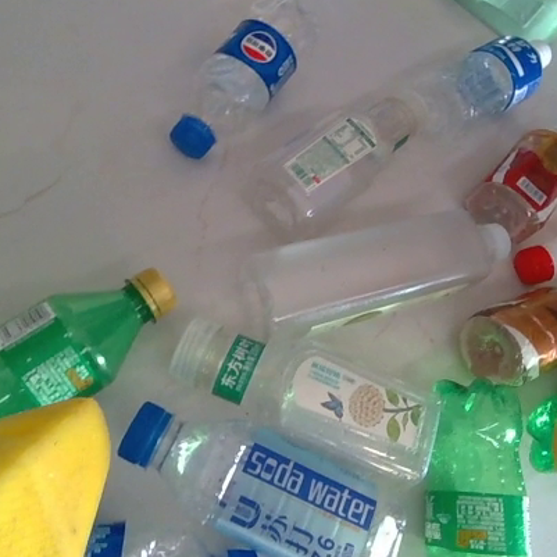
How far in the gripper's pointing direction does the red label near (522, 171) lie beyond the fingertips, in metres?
0.338
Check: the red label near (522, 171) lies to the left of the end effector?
no
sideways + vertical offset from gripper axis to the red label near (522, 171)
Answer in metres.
right 0.155 and down 0.078
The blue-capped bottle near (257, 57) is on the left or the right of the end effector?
left
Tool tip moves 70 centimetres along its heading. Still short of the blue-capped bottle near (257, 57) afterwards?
no
